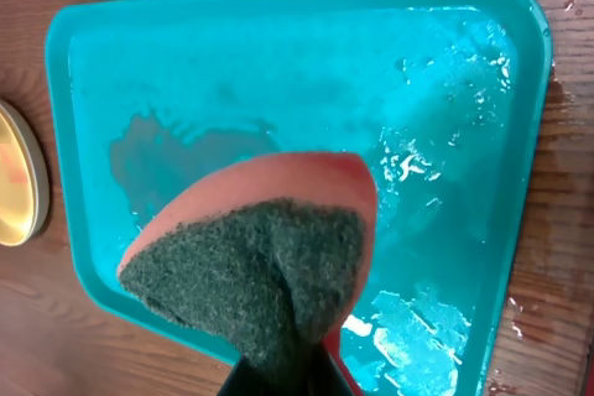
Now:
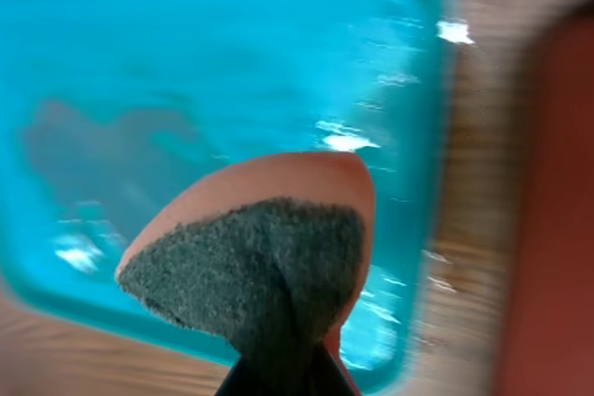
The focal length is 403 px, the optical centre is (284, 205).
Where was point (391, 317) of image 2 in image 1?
[456, 357]
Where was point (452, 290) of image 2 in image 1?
[528, 338]
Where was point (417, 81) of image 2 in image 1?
[506, 121]
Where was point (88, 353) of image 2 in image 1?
[148, 356]
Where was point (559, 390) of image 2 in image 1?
out of view
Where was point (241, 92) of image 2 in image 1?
[323, 122]
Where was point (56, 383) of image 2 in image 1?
[115, 380]
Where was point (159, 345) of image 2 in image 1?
[216, 358]
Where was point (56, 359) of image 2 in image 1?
[118, 358]
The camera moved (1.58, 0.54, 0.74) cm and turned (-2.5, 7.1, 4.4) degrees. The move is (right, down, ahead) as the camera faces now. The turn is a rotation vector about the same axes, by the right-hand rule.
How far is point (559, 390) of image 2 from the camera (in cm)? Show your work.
Same point in image 1: out of view, so can't triangulate
Depth ≈ 25.1 cm
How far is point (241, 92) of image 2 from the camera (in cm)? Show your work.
Same point in image 1: (323, 122)
Lens distortion: small
Without the rotation = (323, 122) rotated by (2.5, -7.1, -4.4) degrees = (266, 103)
Disparity in x = 266 − 241 = 25 px
Pixels from centre = 266 − 284 = -18 px
Depth = (focal length × move right − pixels from centre × move ahead) ÷ disparity = (403 × 1.58 − (-18) × 0.74) ÷ 25 = (636.74 − (-13.32)) ÷ 25 = 650.06 ÷ 25 = 26.0 cm
